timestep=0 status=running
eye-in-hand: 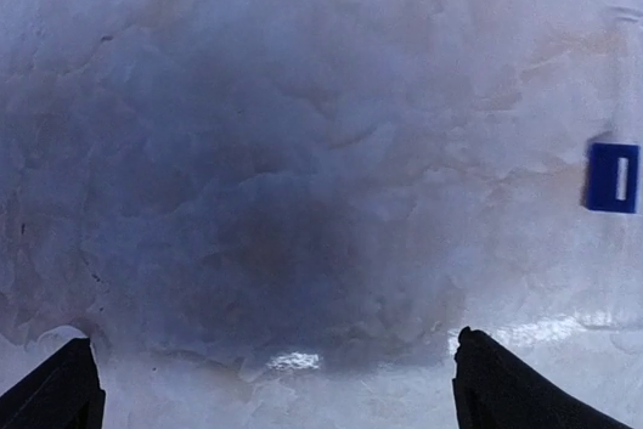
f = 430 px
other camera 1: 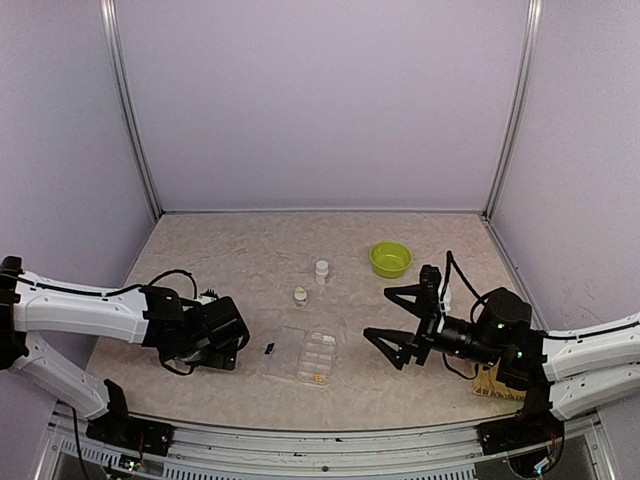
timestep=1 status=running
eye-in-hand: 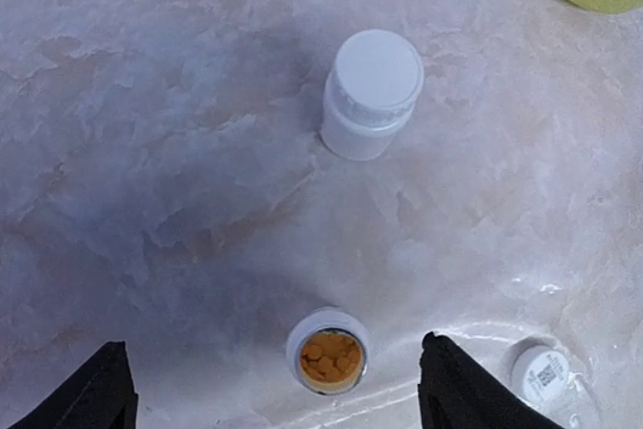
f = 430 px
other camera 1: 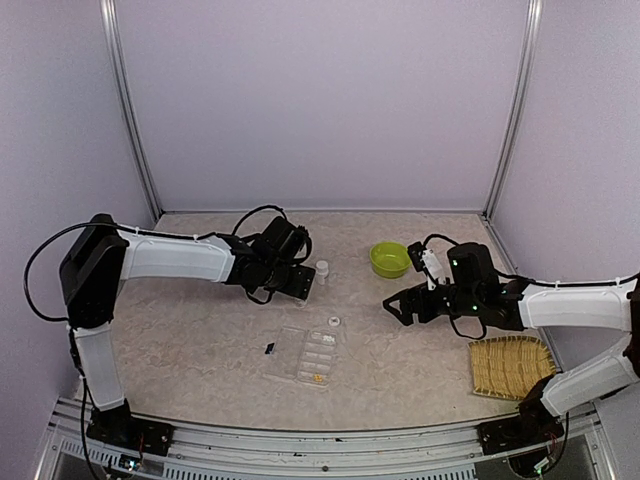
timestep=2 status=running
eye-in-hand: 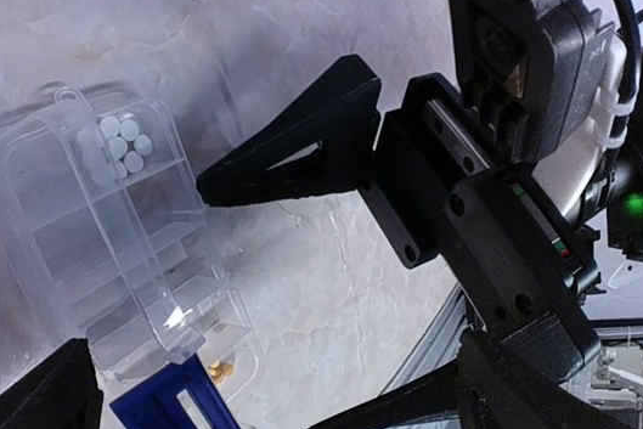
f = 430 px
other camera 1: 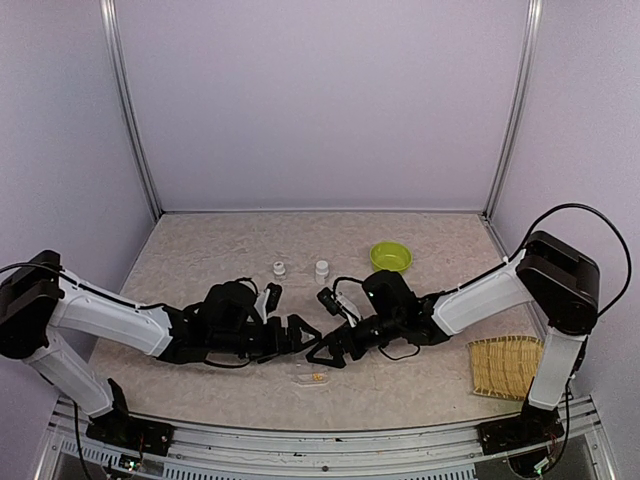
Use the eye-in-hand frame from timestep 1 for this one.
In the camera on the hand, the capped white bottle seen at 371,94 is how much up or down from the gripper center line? Nudge it 46 mm up.
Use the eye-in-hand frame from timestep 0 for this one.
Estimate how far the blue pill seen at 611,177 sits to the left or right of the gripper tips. Should be 125 mm right.
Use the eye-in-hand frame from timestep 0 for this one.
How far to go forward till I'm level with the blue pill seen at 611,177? That'd be 44 mm.
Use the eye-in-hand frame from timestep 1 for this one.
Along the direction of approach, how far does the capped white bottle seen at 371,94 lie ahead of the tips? 61 mm ahead.
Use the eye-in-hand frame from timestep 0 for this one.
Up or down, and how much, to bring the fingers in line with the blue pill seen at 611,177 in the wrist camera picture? Around 24 mm up, I think.
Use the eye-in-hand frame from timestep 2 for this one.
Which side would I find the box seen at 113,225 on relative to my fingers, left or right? The box seen at 113,225? left.
